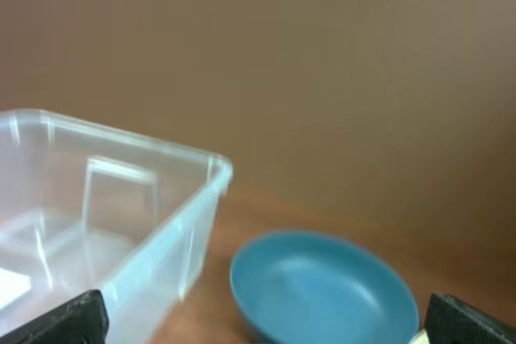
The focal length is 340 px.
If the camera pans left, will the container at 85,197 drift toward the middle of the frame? yes
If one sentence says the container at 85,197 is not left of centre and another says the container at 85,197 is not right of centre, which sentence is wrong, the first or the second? the first
